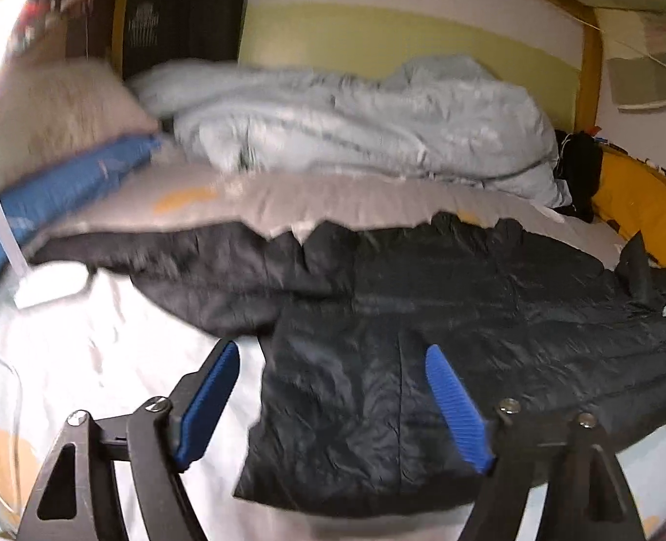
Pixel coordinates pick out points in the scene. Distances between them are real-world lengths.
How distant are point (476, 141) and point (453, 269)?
470mm

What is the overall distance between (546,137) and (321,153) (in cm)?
63.4

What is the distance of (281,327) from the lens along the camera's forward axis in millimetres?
222

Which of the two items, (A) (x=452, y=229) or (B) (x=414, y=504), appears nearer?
(B) (x=414, y=504)

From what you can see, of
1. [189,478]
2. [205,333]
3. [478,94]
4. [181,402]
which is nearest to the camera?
[181,402]

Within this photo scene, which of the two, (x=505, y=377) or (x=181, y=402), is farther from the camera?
(x=505, y=377)

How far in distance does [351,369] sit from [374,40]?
3.558ft

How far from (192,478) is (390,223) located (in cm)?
46.9

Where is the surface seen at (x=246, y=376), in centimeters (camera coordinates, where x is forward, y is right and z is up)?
(23.5, -7.3, -9.0)

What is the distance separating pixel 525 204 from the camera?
0.658 metres

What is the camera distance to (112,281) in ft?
0.990

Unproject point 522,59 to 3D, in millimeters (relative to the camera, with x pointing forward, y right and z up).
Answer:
(788, 764, 839)

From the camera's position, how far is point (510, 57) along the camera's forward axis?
2.601ft

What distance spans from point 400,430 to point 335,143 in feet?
2.063

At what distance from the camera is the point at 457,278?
13.62 inches

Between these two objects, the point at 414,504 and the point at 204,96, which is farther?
the point at 204,96

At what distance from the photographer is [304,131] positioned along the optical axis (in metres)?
0.640

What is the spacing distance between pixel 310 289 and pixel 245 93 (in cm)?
64.4

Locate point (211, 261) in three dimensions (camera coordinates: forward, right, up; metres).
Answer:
(0.341, -0.146, 0.010)

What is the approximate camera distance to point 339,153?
0.659 m

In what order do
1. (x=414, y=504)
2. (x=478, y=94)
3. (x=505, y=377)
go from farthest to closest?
1. (x=478, y=94)
2. (x=505, y=377)
3. (x=414, y=504)

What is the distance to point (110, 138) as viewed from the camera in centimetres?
57.7

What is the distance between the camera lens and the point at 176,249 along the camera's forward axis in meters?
0.351
